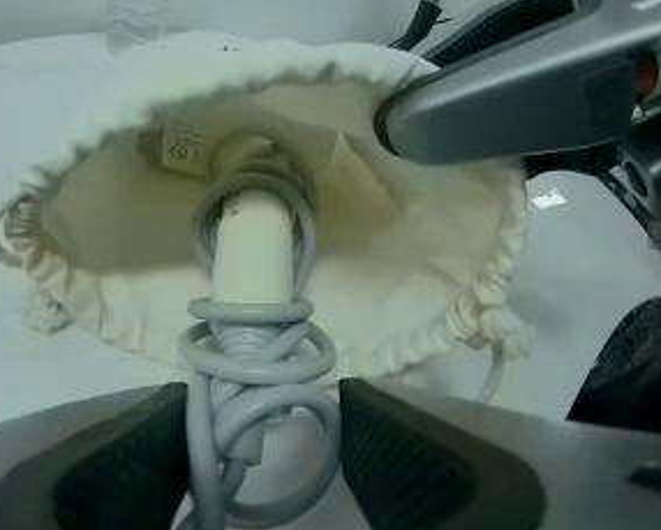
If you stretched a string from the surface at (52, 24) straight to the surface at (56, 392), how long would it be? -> About 42.1 centimetres.
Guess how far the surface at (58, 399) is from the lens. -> About 11.1 centimetres.
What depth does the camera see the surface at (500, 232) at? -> About 14.0 centimetres.
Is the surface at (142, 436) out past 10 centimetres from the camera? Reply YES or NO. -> NO.
